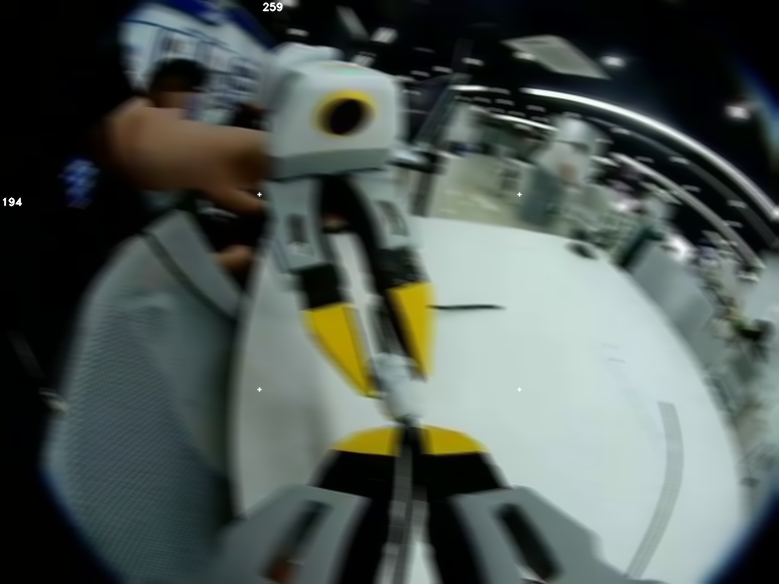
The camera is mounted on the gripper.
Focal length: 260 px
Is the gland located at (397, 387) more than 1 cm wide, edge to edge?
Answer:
yes
